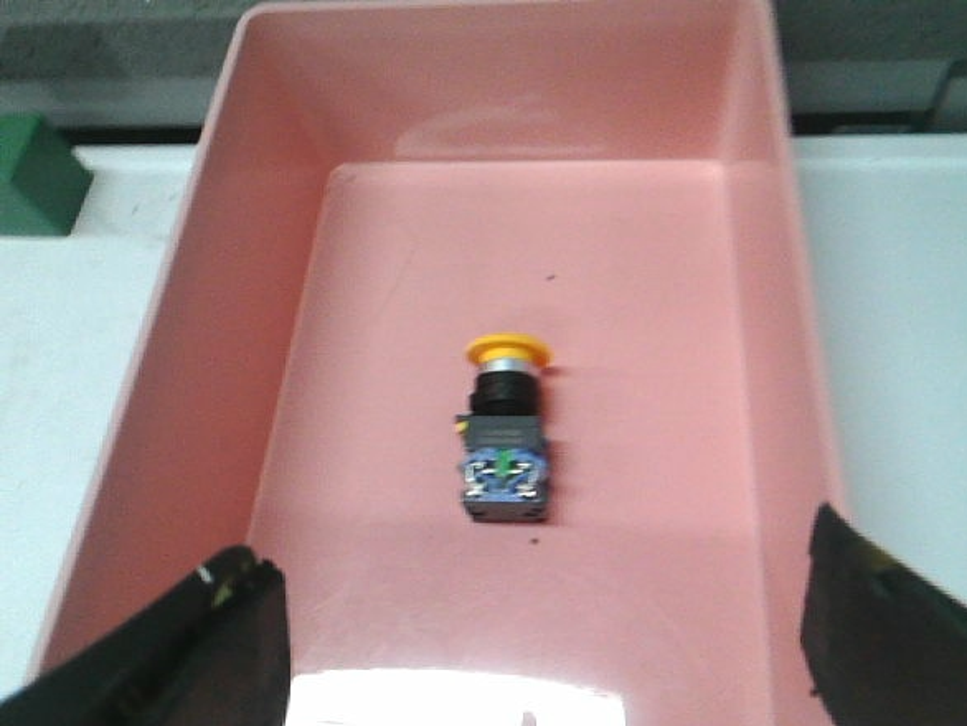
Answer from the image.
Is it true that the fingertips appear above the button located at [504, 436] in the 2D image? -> no
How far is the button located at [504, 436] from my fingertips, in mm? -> 215
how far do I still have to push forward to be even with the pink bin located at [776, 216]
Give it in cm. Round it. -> 22
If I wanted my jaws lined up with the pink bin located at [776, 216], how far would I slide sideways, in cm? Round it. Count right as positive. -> 9
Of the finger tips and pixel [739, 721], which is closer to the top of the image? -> the finger tips
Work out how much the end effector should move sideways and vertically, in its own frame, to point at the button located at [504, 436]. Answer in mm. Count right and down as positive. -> (-12, 68)
